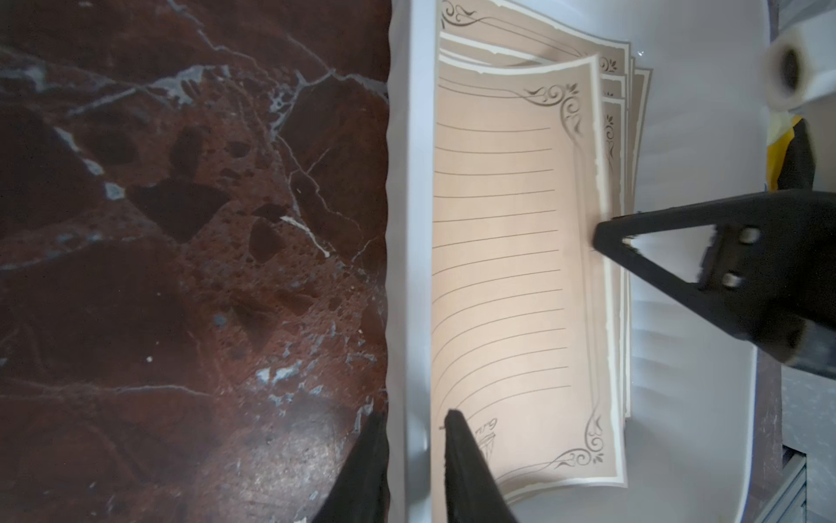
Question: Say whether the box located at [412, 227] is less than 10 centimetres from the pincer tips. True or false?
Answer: true

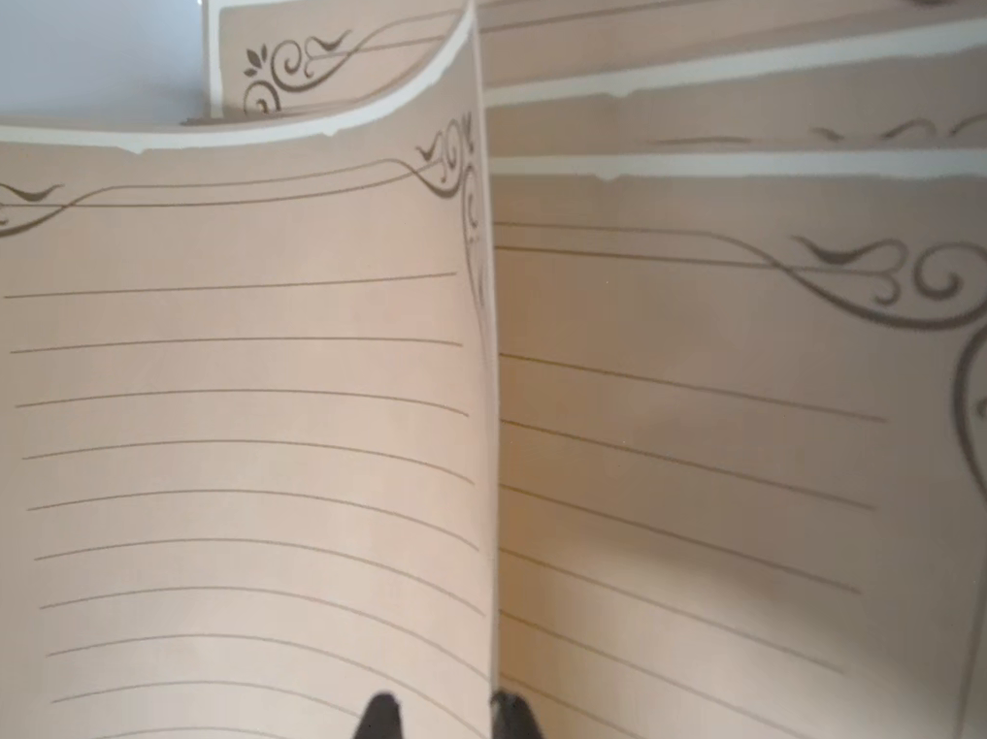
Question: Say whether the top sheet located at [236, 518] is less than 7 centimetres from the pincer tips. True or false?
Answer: false

